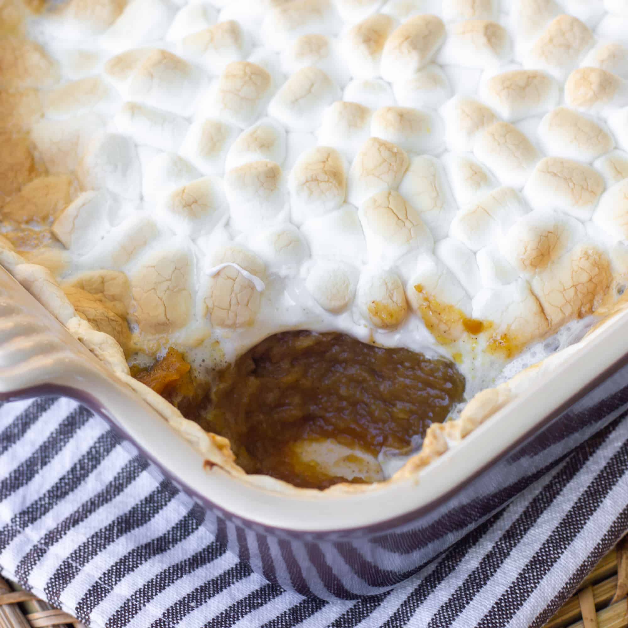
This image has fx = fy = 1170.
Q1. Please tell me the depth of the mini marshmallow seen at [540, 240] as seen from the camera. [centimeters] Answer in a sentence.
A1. Measured from the camera, the mini marshmallow seen at [540, 240] is 21.8 cm away.

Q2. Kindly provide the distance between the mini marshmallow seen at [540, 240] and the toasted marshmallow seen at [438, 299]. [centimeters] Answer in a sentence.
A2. A string stretched from the mini marshmallow seen at [540, 240] to the toasted marshmallow seen at [438, 299] would measure 2.2 cm.

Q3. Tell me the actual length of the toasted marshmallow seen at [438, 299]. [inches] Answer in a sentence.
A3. Tip to tip, the toasted marshmallow seen at [438, 299] measures about 0.7 in.

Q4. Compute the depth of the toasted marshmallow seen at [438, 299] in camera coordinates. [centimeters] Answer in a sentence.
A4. The distance between the lens and the toasted marshmallow seen at [438, 299] is 21.9 cm.

